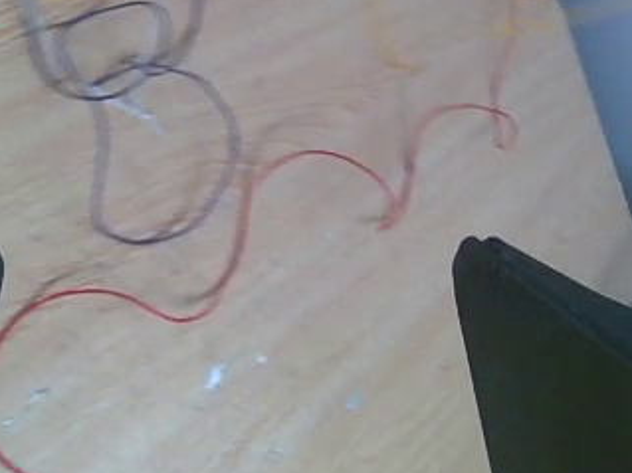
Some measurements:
Checking: how far is point <577, 179> from my camera right now? Roughly is fine.

754mm

Would point <379, 210> be more than 300mm from the camera in this shot? Yes or no?

Yes

Need depth of point <163, 349> from the camera. Roughly is fine.

405mm

Point <474, 458> closer than point <224, 244>? Yes or no?

No

Which is farther from the spot the photo was taken from, point <516, 187> or point <109, 196>?

Point <516, 187>

Point <474, 458> to point <379, 210>, how far? Roughly is fine.

204mm

Checking: how far is point <577, 179> from point <163, 349>? Roughly is fine.

488mm

